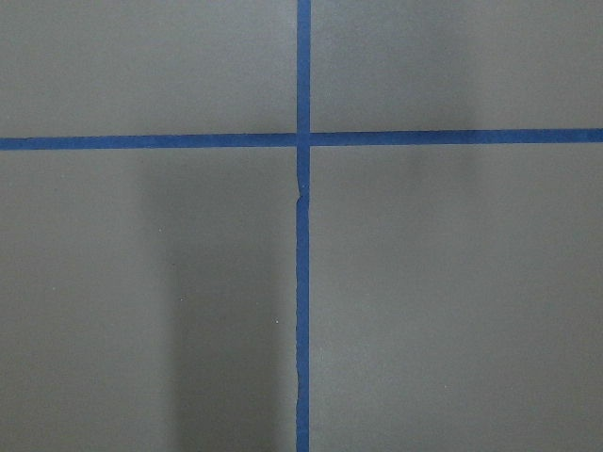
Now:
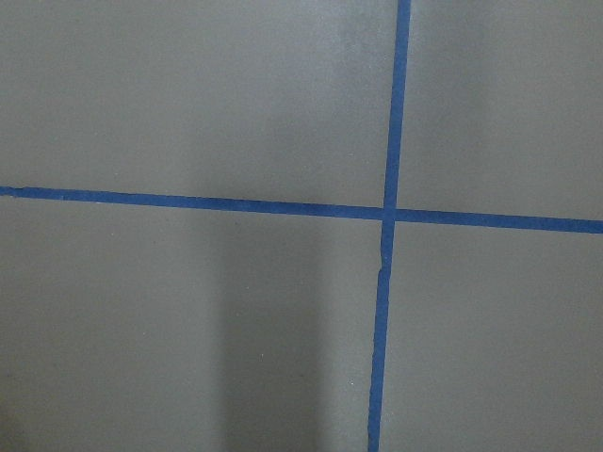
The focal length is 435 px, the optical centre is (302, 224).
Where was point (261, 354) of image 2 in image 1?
[180, 298]
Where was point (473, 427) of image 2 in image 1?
[403, 356]
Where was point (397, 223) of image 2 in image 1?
[312, 148]
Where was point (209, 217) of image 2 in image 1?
[114, 156]
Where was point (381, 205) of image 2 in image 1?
[294, 130]
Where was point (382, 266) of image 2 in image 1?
[299, 196]
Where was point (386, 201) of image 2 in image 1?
[300, 125]
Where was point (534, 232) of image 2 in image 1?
[454, 147]
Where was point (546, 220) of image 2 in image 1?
[466, 134]
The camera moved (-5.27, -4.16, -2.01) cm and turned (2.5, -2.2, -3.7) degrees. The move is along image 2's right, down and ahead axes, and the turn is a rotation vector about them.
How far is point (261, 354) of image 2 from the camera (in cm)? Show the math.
Same point in image 1: (180, 298)
Lens distortion: small
With the camera's turn undone = (180, 298) rotated by (-2.5, 2.2, 3.7) degrees = (192, 309)
Shift in x = 192 − 261 = -69 px
Pixels from centre = 192 − 302 = -110 px
Depth = (focal length × move right − pixels from centre × move ahead) ÷ shift = (435 × (-5.27) − (-110) × (-2.01)) ÷ (-69) = (-2292.45 − 221.1) ÷ (-69) = -2513.55 ÷ (-69) = 36.4 cm
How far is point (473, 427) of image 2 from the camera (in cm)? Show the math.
Same point in image 1: (403, 356)
Lens distortion: small
With the camera's turn undone = (403, 356) rotated by (-2.5, 2.2, 3.7) degrees = (413, 385)
Shift in x = 413 − 473 = -60 px
Pixels from centre = 413 − 302 = 111 px
Depth = (focal length × move right − pixels from centre × move ahead) ÷ shift = (435 × (-5.27) − 111 × (-2.01)) ÷ (-60) = (-2292.45 − (-223.11)) ÷ (-60) = -2069.34 ÷ (-60) = 34.5 cm
